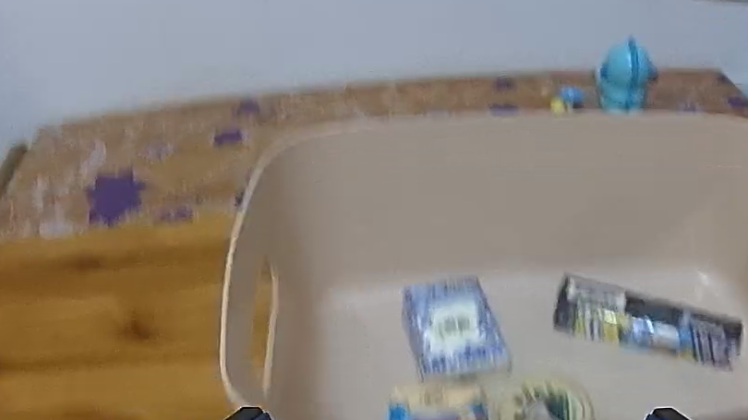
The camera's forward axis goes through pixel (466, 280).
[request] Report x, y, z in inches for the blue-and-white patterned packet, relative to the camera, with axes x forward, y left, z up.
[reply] 14.8, 0.1, -1.6
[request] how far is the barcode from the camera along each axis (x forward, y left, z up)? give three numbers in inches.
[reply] 15.0, -4.2, -1.5
